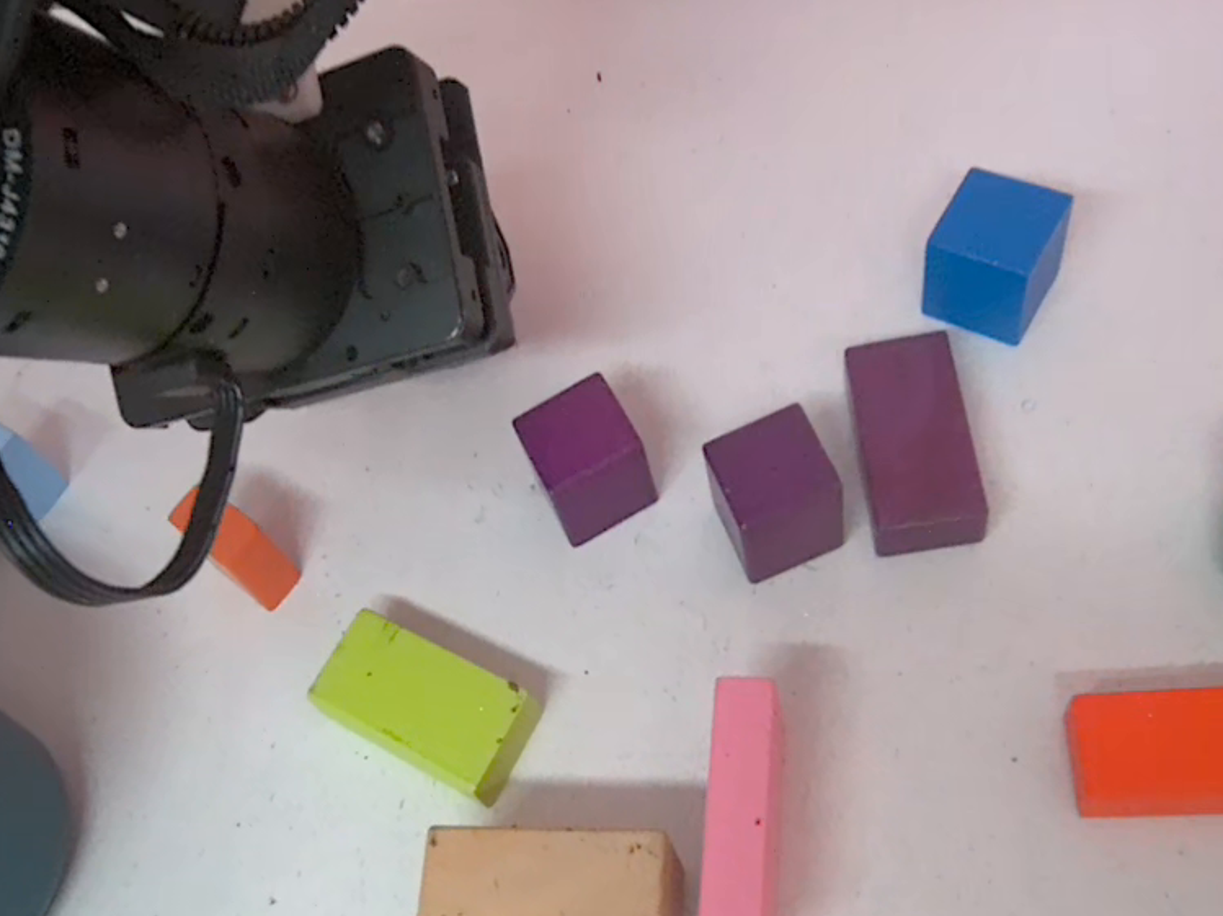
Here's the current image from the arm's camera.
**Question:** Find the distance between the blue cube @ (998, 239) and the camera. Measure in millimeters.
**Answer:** 311 mm

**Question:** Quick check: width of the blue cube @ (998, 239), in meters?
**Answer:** 0.035 m

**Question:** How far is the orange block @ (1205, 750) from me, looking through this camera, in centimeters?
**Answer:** 25.5 cm

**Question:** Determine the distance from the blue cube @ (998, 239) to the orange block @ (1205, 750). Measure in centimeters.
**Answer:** 14.2 cm

